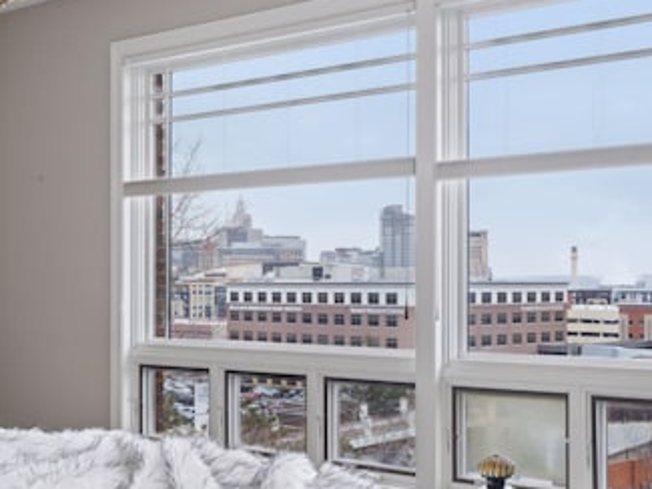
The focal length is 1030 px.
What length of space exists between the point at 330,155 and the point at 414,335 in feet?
2.77

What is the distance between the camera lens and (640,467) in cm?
340

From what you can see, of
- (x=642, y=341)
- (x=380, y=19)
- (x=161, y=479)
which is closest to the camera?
(x=161, y=479)

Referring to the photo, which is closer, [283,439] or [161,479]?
[161,479]

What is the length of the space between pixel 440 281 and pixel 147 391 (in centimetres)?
174

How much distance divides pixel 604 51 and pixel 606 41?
0.03 meters

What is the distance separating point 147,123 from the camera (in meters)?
4.98

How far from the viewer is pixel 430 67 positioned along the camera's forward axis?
387cm

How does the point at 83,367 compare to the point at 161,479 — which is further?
the point at 83,367

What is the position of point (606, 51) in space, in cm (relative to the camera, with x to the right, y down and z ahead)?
(96, -66, 352)

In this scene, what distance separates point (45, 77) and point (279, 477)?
12.6 ft

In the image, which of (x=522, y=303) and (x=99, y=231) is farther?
(x=99, y=231)

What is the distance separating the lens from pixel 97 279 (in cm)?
506

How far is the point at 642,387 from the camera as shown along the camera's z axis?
11.0 ft

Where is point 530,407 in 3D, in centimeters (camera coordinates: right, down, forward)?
(73, 58, 364)

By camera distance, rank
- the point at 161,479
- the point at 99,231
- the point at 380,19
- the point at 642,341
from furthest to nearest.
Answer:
the point at 99,231, the point at 380,19, the point at 642,341, the point at 161,479

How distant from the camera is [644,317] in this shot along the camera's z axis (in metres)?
3.43

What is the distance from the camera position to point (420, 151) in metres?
3.89

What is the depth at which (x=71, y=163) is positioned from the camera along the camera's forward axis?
17.1 feet

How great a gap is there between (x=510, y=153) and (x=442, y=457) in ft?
3.79

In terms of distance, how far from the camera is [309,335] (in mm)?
4309

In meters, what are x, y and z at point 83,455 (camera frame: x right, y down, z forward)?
(-0.53, 0.47, 2.28)

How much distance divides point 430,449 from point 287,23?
6.02 ft
